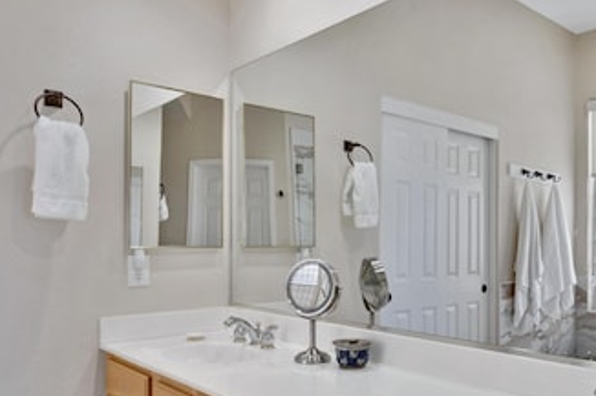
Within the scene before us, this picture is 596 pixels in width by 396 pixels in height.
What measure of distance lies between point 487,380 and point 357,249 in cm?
71

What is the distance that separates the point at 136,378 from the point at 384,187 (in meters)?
1.11

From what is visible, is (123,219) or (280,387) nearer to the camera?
(280,387)

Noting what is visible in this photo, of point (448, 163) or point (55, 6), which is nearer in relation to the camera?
point (448, 163)

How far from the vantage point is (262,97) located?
2.48 metres

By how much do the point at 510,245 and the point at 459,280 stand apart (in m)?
0.22

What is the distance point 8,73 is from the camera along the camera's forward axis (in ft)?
6.96

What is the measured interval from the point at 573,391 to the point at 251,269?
1537mm

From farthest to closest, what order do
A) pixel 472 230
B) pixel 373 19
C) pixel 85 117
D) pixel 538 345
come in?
1. pixel 85 117
2. pixel 373 19
3. pixel 472 230
4. pixel 538 345

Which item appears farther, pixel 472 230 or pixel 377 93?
pixel 377 93

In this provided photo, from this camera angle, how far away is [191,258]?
2.50 meters

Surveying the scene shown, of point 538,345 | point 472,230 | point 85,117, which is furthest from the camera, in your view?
point 85,117

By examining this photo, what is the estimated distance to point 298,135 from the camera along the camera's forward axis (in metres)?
2.31

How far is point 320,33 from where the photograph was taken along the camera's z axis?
214 centimetres

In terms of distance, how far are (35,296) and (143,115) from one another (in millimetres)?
814

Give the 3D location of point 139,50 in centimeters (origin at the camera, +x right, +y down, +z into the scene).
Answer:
(-63, -60, 242)

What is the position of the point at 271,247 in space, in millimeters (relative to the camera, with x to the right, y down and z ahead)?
(-105, 218, 2397)

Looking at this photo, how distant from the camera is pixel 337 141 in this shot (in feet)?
6.96

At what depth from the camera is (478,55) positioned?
164 cm

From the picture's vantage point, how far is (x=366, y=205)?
197cm

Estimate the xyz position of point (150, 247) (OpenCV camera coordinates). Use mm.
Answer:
(-598, 213, 2367)

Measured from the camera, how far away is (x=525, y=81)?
149cm

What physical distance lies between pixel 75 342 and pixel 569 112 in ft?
6.28
